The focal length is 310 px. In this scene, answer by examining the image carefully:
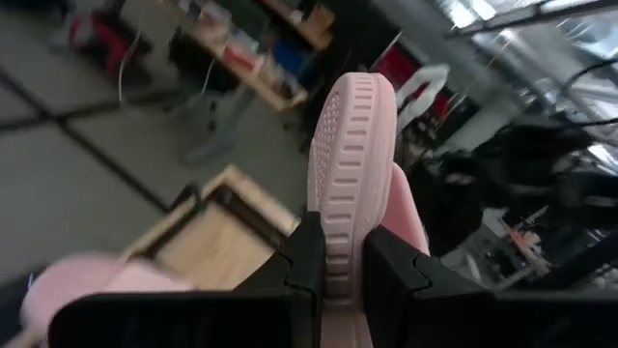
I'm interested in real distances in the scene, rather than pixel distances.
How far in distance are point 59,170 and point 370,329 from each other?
200.3 cm

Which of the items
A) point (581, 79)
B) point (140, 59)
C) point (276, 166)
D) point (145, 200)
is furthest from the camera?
point (581, 79)

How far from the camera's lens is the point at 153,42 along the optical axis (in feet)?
8.44

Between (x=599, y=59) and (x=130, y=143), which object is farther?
(x=599, y=59)

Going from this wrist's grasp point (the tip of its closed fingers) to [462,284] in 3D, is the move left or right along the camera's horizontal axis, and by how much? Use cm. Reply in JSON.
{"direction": "right", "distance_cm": 1.9}

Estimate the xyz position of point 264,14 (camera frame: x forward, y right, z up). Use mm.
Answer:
(2627, -396, 1364)

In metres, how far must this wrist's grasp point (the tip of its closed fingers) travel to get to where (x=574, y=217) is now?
0.38

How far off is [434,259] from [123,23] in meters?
2.92

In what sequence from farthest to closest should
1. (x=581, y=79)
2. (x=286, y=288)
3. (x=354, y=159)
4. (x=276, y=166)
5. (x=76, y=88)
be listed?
(x=581, y=79) > (x=276, y=166) > (x=76, y=88) > (x=354, y=159) > (x=286, y=288)

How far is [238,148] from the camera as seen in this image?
114.52 inches

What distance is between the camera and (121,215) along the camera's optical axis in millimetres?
1645

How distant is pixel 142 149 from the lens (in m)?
2.10

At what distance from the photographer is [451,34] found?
4401 millimetres

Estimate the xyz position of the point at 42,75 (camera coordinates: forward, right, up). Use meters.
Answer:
(1.975, -1.717, 0.643)

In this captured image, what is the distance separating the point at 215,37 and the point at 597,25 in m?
3.68

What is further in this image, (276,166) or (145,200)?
(276,166)

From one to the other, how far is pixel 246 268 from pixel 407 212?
0.63m

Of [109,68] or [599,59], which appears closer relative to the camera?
[109,68]

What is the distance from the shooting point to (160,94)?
2720mm

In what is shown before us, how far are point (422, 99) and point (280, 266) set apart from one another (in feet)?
7.92

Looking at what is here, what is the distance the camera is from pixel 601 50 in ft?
10.20

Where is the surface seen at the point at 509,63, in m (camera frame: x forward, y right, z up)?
(4.341, 2.782, 1.588)

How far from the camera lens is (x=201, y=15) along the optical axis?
1958mm

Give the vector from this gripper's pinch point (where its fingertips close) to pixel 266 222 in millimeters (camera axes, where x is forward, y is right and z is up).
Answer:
(754, -132, -108)

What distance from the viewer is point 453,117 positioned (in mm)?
4663

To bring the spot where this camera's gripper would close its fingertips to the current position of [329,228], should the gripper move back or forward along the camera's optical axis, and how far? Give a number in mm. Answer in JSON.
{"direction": "back", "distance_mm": 20}

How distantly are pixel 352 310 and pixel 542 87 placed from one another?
5.49 meters
